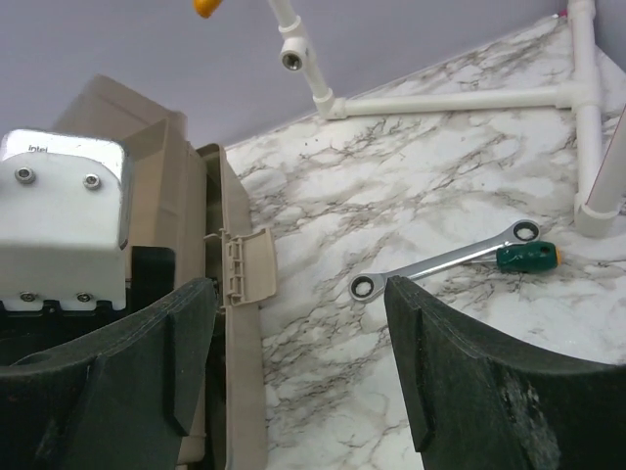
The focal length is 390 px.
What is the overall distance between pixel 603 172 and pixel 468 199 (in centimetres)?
16.3

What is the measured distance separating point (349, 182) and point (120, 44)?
37.8 cm

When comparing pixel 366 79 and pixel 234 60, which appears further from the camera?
pixel 366 79

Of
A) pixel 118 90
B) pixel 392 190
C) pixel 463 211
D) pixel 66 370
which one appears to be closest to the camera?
pixel 66 370

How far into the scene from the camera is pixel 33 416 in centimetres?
5.6

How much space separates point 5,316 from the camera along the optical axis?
15.7 cm

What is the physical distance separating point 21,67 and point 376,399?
64.8 cm

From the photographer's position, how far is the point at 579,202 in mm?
413

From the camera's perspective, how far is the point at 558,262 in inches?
15.66

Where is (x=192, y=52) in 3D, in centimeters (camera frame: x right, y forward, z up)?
(-18.2, 56.1, 27.2)

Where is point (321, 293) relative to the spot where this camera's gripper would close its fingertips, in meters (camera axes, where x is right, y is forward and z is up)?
(0.013, 0.352, -0.053)

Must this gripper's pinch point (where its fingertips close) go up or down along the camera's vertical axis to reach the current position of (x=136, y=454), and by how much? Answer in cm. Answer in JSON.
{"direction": "down", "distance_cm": 3.0}

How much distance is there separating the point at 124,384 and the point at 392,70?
2.170 ft

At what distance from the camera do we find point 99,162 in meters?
0.139

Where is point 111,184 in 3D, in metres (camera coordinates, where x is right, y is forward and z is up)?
(-0.074, 0.139, 0.019)

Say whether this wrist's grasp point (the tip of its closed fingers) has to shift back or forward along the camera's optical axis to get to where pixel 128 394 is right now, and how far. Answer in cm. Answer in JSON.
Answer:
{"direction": "back", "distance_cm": 6.6}

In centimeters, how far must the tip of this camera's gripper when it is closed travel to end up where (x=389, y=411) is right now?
31.7

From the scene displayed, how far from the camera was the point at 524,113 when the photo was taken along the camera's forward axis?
0.530 metres

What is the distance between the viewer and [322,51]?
0.596 metres

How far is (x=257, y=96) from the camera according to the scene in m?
0.643

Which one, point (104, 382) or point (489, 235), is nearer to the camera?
point (104, 382)

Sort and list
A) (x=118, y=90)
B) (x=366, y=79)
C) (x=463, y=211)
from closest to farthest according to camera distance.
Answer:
(x=118, y=90), (x=463, y=211), (x=366, y=79)

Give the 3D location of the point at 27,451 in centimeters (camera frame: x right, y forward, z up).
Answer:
(-4.4, 5.8, -3.3)

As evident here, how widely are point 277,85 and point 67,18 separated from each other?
0.296 metres

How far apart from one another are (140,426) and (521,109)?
0.599 meters

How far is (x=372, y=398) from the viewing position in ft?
1.372
